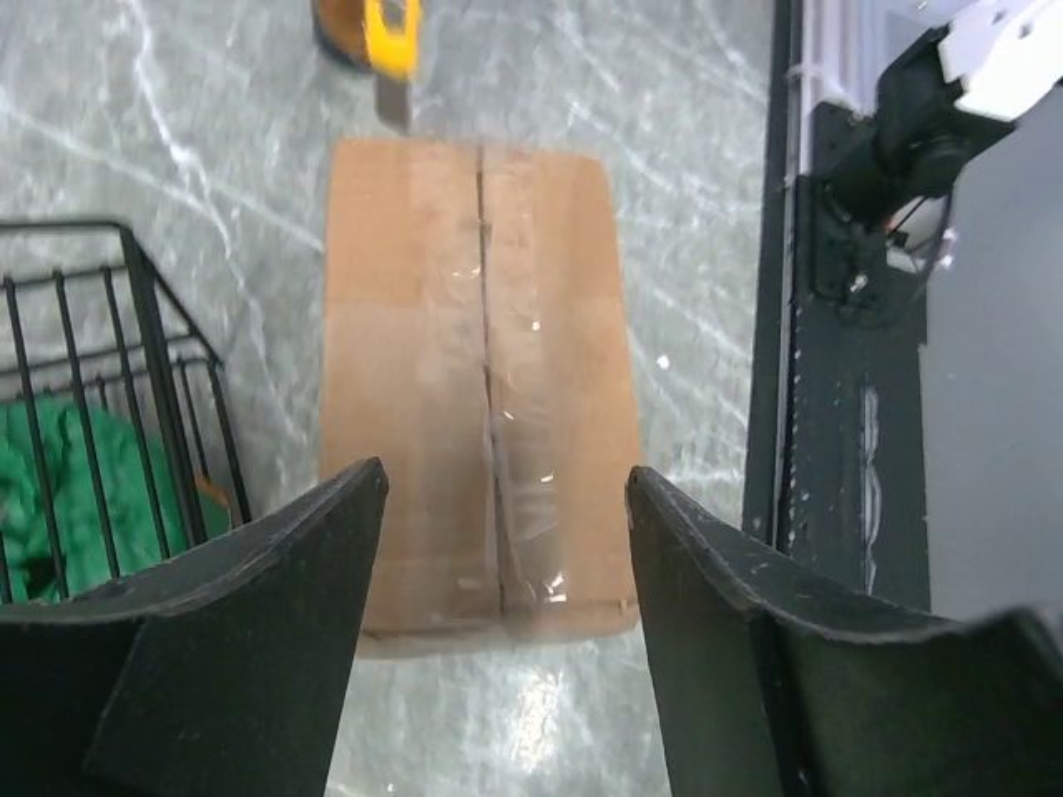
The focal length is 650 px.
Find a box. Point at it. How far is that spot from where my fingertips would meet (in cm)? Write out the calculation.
Where the fingertips would meet: at (503, 480), depth ≈ 14.9 cm
Box: at (477, 372), depth ≈ 20.5 cm
Ahead = object depth − fingertip depth = 20.5 − 14.9 = 5.6 cm
Right of the fingertips ≈ -1.0 cm
Down from the fingertips ≈ -2.7 cm
Distance = √(ahead² + right² + down²) = √(5.6² + (-1.0)² + (-2.7)²) = 6.3 cm
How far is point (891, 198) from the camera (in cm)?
50.7
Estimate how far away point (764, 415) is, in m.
0.493
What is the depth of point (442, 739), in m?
0.375
